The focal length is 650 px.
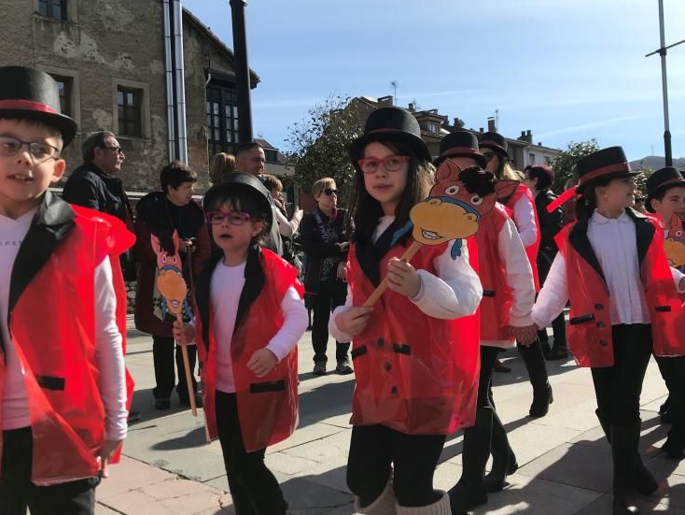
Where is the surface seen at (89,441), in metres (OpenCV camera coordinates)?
(-0.73, 0.53, 1.88)

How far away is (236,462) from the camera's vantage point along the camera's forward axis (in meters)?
2.70

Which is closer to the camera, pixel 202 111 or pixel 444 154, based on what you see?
pixel 444 154

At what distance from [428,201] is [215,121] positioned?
25.3 metres

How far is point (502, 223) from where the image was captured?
134 inches

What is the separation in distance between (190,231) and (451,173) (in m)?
3.36

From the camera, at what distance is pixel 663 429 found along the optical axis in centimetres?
458

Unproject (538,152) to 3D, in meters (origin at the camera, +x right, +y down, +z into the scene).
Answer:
(20.78, -11.11, 69.15)

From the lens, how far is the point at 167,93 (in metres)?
19.5

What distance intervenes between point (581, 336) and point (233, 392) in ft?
5.71

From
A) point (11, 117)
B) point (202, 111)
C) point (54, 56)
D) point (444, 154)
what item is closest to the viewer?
point (11, 117)

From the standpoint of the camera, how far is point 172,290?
297 centimetres

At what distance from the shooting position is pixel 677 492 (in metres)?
3.46

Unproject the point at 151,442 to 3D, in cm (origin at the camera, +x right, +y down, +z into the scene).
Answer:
(-133, 129, 455)

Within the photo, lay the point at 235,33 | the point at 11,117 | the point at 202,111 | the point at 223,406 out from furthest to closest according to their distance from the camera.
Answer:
the point at 202,111
the point at 235,33
the point at 223,406
the point at 11,117

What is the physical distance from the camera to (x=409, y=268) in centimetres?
209

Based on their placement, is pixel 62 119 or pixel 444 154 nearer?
pixel 62 119

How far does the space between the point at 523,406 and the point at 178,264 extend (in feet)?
10.7

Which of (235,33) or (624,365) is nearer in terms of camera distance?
(624,365)

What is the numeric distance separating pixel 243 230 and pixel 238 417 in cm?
80

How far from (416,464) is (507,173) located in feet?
8.00

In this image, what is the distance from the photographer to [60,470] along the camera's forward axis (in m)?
1.82

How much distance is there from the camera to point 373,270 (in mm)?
2396
